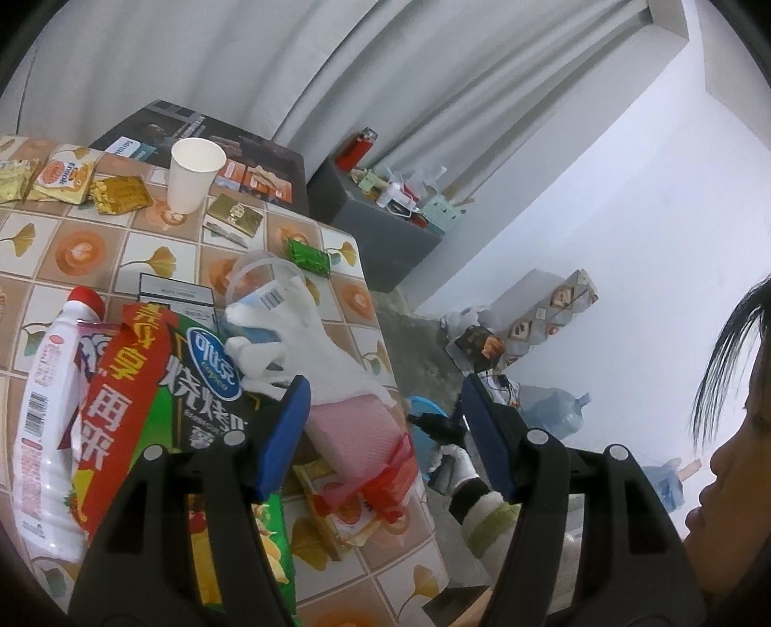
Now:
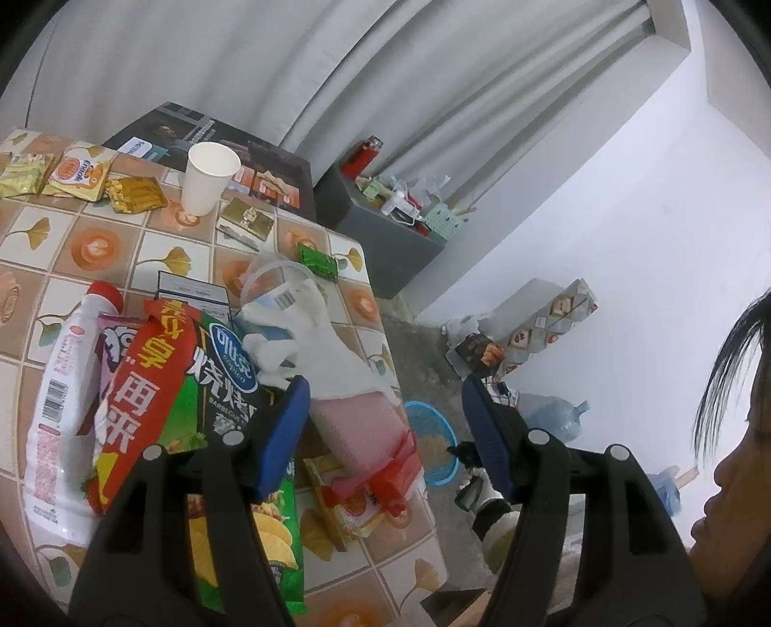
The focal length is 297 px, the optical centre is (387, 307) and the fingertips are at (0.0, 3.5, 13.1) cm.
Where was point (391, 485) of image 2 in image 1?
[386, 492]
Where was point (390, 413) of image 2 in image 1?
[385, 415]
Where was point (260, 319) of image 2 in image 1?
[245, 321]
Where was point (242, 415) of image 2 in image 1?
[221, 426]
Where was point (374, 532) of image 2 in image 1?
[369, 539]
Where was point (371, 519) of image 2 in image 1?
[366, 526]
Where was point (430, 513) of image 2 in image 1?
[428, 517]
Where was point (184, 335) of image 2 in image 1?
[157, 343]
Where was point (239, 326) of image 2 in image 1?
[224, 328]
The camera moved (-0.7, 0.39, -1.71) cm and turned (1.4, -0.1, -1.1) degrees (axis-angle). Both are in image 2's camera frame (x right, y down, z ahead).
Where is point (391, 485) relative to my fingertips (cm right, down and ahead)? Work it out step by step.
Match in image 1: (386, 492)
Lens distortion: too large to triangulate
Depth ≈ 22.5 cm
Right of the camera ≈ 0.4 cm
Down from the camera ≈ 15.5 cm
From the fingertips = (right, down, depth) - fingertips = (0.4, 15.5, 22.5) - (0.0, 3.5, 13.1) = (0.4, 12.0, 9.4) cm
Between the fingers? no
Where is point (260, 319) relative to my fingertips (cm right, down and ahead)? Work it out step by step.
Match in image 1: (245, 321)
Lens distortion: too large to triangulate
Depth ≈ 24.4 cm
Right of the camera ≈ -11.1 cm
Down from the camera ≈ 1.1 cm
From the fingertips = (right, down, depth) - fingertips = (-11.1, 1.1, 24.4) - (0.0, 3.5, 13.1) = (-11.1, -2.4, 11.3) cm
Between the fingers? no
